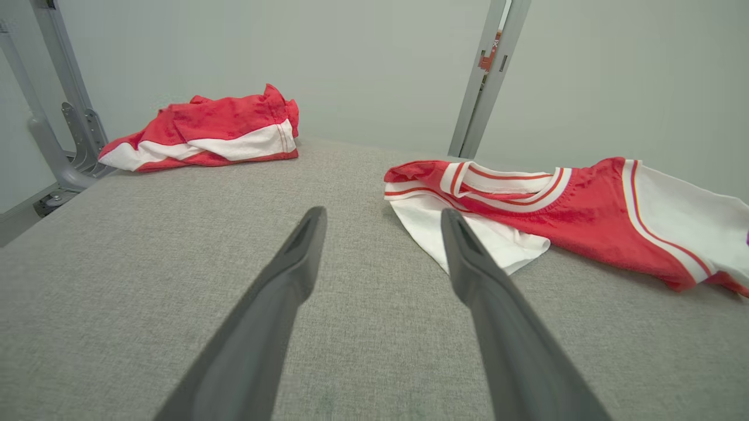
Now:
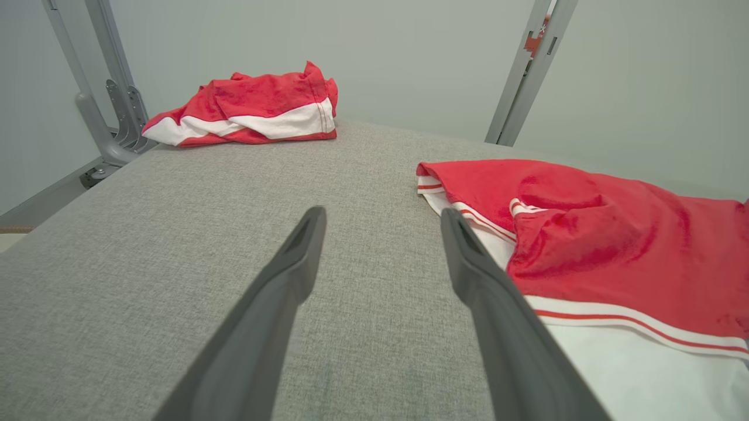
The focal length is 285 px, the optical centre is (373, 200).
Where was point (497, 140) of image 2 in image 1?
[459, 154]
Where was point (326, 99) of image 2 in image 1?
[286, 120]
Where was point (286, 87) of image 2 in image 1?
[245, 109]
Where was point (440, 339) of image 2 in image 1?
[393, 346]
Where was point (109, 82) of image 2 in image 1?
[64, 105]
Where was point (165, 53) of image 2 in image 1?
[124, 75]
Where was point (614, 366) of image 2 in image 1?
hidden
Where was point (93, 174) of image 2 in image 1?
[49, 201]
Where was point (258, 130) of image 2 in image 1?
[218, 152]
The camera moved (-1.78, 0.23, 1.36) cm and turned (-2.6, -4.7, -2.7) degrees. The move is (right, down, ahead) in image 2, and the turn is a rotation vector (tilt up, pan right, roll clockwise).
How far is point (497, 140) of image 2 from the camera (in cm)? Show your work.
Match in image 1: (459, 154)
Lens distortion: small
Corrected for the turn = (459, 154) rotated by (2.6, 4.7, 2.7) degrees = (489, 144)
Parallax in x = 489 - 497 = -8 px, too small to triangulate
Depth by eye ≈ 72.7 cm
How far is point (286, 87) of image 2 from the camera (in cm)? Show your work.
Match in image 1: (245, 109)
Lens distortion: small
Corrected for the turn = (245, 109) rotated by (2.6, 4.7, 2.7) degrees = (275, 92)
Parallax in x = 275 - 286 = -11 px
Pixels from centre = 275 - 373 = -98 px
Depth = (focal length · move right - pixels from centre · move ahead) / parallax = (285 · (-1.78) - (-98) · 1.36) / (-11) = (-507.3 - (-133.28)) / (-11) = -374.02 / (-11) = 34.0 cm
